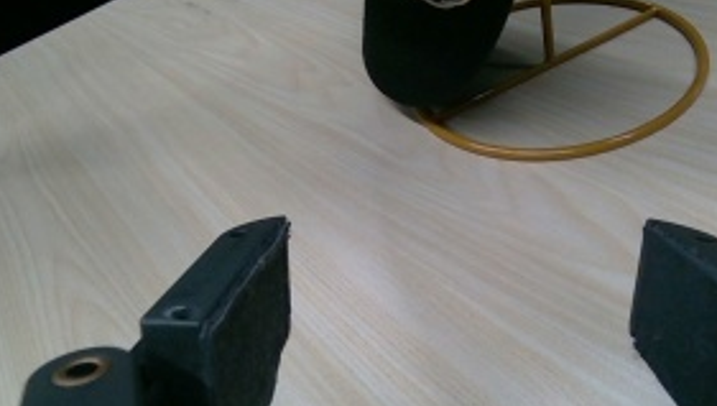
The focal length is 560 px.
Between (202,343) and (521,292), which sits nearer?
(202,343)

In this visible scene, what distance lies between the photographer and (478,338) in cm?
19.9

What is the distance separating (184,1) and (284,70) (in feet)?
0.702

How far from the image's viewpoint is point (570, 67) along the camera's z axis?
0.297 metres

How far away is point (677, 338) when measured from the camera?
82 millimetres

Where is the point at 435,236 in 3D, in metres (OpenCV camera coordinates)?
(0.034, 0.014, 0.240)

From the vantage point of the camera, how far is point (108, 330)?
0.840 feet

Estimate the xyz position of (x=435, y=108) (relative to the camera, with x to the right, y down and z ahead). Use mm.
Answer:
(43, -52, 303)

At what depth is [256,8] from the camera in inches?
18.65

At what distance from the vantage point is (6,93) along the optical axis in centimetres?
48.5

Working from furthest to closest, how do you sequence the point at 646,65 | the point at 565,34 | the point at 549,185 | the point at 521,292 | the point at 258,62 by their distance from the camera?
the point at 258,62 > the point at 565,34 > the point at 646,65 > the point at 549,185 > the point at 521,292

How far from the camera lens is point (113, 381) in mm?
64

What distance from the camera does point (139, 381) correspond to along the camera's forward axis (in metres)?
0.065

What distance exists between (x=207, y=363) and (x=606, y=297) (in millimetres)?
167

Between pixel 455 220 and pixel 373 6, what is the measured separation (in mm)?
108

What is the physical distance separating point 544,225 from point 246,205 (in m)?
0.150

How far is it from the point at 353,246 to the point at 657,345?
170 millimetres

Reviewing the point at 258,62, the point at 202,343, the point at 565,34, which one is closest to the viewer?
the point at 202,343

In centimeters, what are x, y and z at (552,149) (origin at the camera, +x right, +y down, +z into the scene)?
(9.0, -2.5, 25.0)

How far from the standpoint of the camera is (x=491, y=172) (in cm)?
25.8

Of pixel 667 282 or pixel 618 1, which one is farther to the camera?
pixel 618 1

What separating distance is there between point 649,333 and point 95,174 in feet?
1.115

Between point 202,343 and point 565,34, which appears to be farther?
point 565,34
